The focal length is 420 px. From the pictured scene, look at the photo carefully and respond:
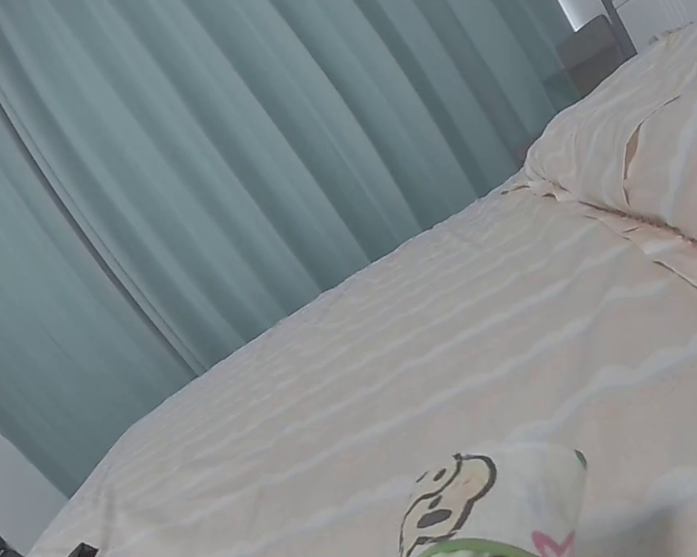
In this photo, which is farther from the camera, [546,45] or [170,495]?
[546,45]

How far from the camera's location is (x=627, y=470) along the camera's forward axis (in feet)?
0.46

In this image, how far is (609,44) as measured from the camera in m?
0.89

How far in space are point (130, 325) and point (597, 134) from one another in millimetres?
1724

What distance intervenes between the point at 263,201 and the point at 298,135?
0.792 feet

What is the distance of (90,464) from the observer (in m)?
1.94

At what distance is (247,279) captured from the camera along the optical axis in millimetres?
1518

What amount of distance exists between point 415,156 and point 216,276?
2.609 feet

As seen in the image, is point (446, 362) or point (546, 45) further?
point (546, 45)

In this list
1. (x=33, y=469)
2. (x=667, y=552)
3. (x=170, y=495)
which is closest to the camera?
(x=667, y=552)

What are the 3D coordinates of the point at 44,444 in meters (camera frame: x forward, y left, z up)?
(1.973, 1.703, -0.795)

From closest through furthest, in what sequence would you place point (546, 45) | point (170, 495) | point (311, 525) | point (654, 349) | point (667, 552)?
point (667, 552) → point (654, 349) → point (311, 525) → point (170, 495) → point (546, 45)

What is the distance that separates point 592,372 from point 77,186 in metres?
1.84

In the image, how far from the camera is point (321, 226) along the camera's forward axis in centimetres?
142.5

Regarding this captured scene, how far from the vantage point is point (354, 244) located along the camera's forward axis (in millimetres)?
1423

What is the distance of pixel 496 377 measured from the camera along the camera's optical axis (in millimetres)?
269

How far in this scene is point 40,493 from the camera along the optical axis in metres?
2.02

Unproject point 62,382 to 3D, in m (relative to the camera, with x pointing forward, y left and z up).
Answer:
(1.809, 1.373, -0.416)

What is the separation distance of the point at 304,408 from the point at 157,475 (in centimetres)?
36.7

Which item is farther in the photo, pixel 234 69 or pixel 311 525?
pixel 234 69

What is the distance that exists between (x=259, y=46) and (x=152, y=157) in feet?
1.70

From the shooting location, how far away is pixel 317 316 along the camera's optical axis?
3.036 feet

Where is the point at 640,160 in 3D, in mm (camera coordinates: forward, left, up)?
(304, -233, 110)
